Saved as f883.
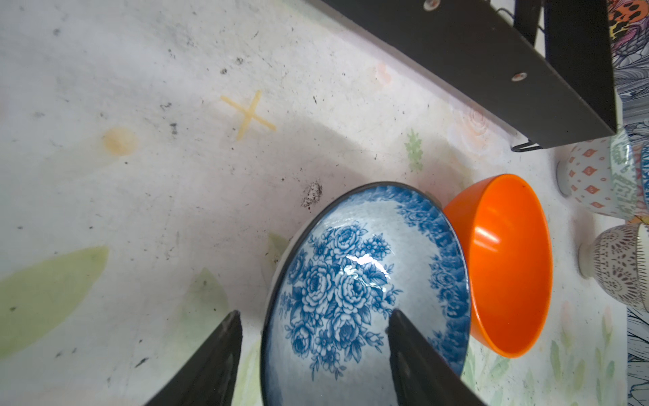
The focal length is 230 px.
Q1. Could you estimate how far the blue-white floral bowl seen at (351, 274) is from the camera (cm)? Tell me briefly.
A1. Estimated at 14.4cm.

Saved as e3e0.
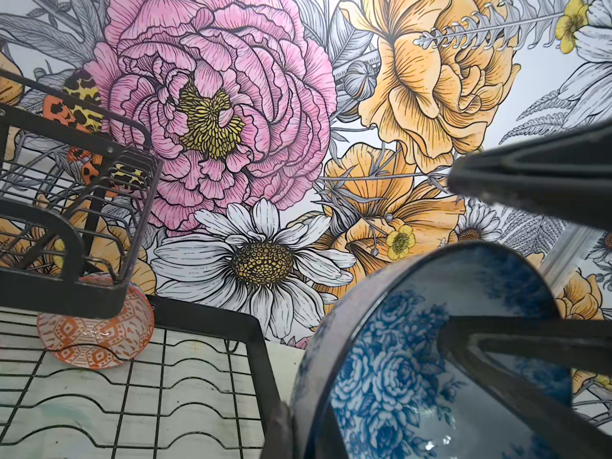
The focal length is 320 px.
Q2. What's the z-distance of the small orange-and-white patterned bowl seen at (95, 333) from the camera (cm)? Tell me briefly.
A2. Depth: 38.1cm.

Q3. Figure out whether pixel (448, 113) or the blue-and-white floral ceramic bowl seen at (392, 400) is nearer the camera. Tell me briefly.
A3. The blue-and-white floral ceramic bowl seen at (392, 400).

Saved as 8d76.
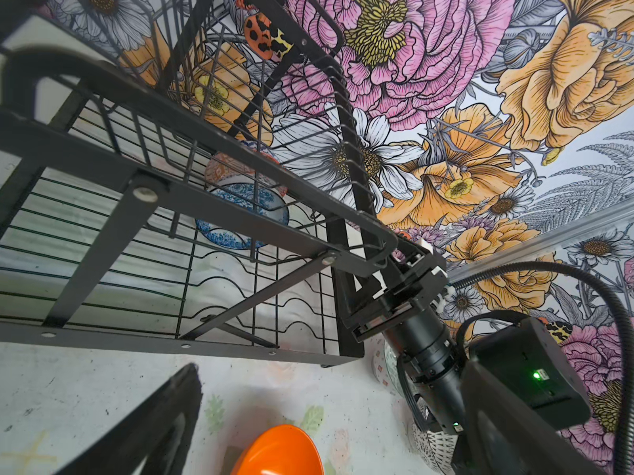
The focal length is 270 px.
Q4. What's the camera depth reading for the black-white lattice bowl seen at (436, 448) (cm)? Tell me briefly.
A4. Its depth is about 42.6cm.

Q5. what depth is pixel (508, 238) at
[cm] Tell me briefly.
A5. I'd estimate 74.3cm.

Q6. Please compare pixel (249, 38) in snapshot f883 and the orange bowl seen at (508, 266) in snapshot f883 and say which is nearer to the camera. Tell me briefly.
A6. I'd say pixel (249, 38) in snapshot f883.

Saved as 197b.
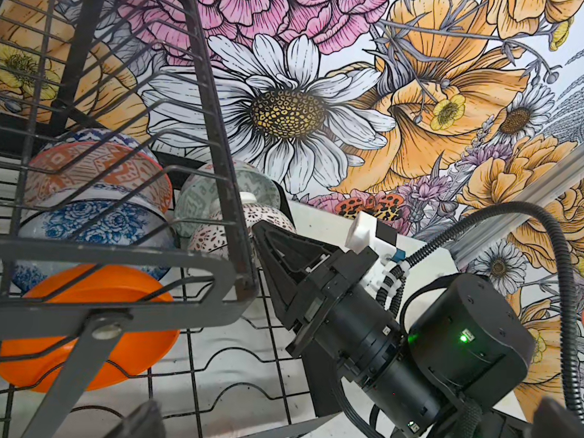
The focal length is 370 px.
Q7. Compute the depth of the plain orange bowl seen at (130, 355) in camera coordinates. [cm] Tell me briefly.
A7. 33.8cm or so.

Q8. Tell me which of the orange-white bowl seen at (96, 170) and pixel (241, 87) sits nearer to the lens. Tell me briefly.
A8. The closer one is the orange-white bowl seen at (96, 170).

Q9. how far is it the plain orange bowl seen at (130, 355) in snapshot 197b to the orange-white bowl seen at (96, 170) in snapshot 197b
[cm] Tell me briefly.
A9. 14.4cm

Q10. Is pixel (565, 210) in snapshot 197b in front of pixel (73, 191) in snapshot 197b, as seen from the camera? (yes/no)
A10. No.

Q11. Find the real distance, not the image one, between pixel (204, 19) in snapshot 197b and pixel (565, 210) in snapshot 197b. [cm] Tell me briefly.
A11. Around 74.1cm.

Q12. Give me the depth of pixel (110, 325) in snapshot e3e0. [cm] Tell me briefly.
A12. Estimated at 38.4cm.

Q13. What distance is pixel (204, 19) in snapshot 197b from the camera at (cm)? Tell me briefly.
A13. The depth is 42.6cm.

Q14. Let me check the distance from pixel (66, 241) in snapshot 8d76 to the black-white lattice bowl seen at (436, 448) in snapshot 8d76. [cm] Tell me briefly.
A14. About 55.9cm.

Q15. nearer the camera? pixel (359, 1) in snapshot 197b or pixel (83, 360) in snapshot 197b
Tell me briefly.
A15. Pixel (83, 360) in snapshot 197b is nearer.

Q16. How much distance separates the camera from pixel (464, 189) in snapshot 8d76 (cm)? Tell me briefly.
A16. 60.4cm from the camera.

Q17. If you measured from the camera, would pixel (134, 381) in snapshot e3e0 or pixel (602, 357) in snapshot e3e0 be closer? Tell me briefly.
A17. The nearer one is pixel (602, 357) in snapshot e3e0.

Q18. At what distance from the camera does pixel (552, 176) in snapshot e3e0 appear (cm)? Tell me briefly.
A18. About 7.3cm from the camera.

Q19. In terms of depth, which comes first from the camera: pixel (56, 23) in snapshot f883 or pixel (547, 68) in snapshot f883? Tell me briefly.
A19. Pixel (56, 23) in snapshot f883, it seems.

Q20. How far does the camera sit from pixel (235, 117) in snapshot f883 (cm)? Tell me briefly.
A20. It's 12.9cm away.

